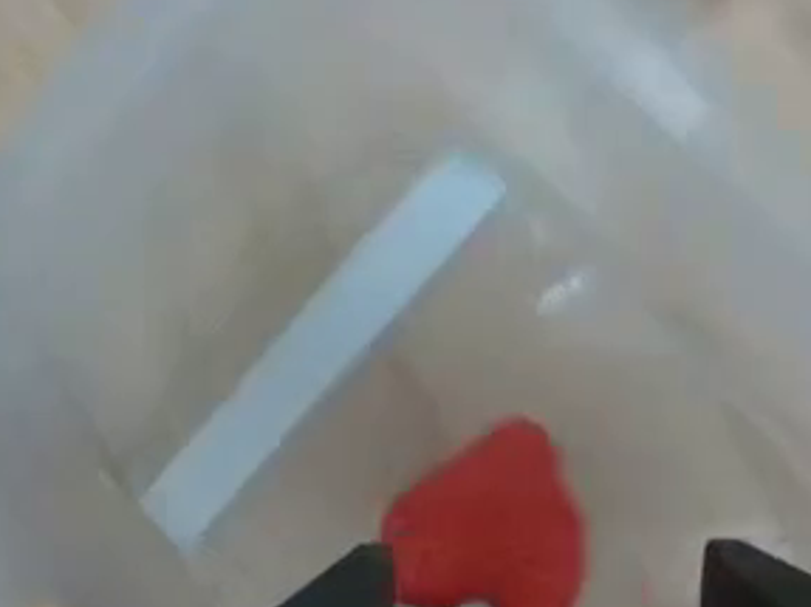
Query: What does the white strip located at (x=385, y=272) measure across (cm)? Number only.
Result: 1.3
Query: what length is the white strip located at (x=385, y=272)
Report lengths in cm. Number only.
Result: 8.4
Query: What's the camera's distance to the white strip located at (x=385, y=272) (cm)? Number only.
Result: 15.6
